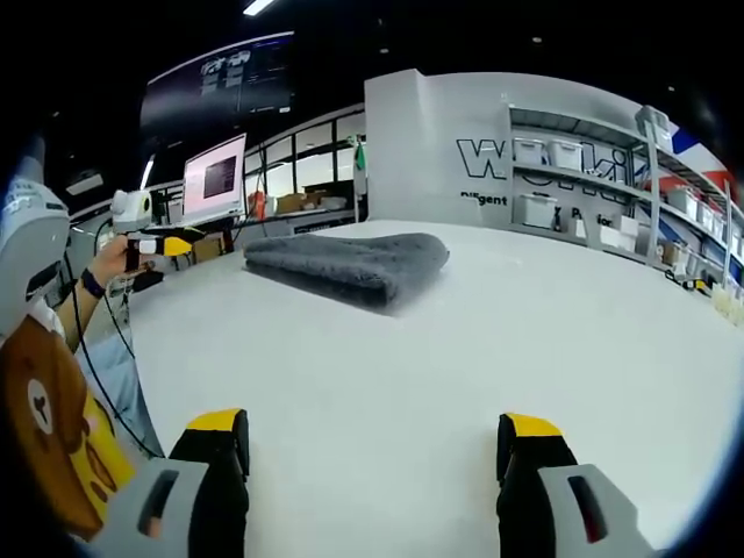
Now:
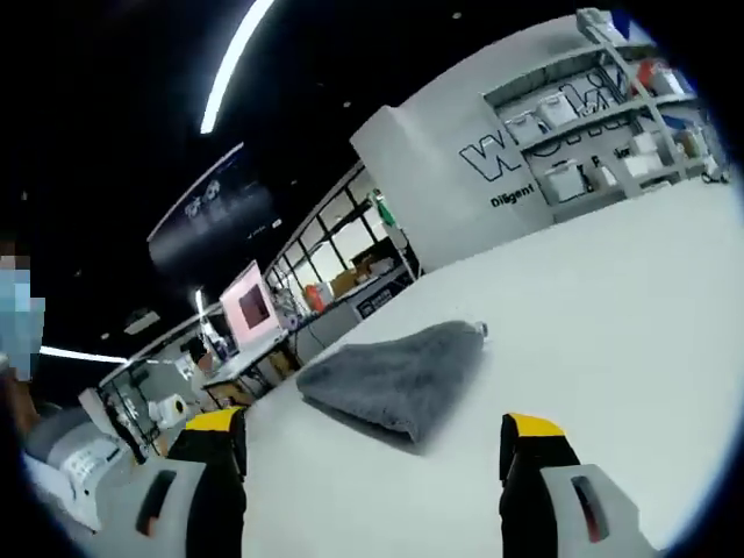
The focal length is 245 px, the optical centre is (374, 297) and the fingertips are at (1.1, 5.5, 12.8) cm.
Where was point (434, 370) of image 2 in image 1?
[410, 256]
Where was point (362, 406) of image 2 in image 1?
[330, 266]
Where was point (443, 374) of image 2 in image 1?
[419, 261]
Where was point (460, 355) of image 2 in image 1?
[434, 256]
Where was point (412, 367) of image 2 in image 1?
[384, 253]
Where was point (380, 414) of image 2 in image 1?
[353, 272]
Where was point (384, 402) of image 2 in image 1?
[357, 266]
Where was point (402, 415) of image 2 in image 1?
[381, 273]
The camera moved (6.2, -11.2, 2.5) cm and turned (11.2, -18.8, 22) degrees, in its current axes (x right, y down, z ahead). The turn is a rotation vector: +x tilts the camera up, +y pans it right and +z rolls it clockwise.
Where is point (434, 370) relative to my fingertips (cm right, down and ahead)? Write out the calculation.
Same point in image 1: (410, 256)
Lens distortion: small
With the camera's turn undone = (410, 256) rotated by (-11.2, 18.8, -22) degrees = (485, 274)
Shift in y = 274 - 370 = -96 px
Pixels from centre = 274 - 297 = -23 px
Depth = (focal length * move down - pixels from centre * move ahead) / shift = (245 * (-11.2) - (-23) * 2.5) / (-96) = (-2744 - (-57.5)) / (-96) = -2686.5 / (-96) = 28.0 cm
Right of the camera ≈ 7.2 cm
Down from the camera ≈ 8.7 cm
Offset = (right, down, depth) - fingertips = (7.2, 8.7, 28.0) - (1.1, 5.5, 12.8) = (6.1, 3.2, 15.2) cm
Between the fingers? no
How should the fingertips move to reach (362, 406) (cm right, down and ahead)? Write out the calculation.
Same point in image 1: (330, 266)
Lens distortion: too large to triangulate
Depth by eye ≈ 29.0 cm
Right of the camera ≈ -1.5 cm
Down from the camera ≈ 13.8 cm
Offset = (right, down, depth) - fingertips = (-1.5, 13.8, 29.0) - (1.1, 5.5, 12.8) = (-2.6, 8.3, 16.2) cm
Between the fingers? no
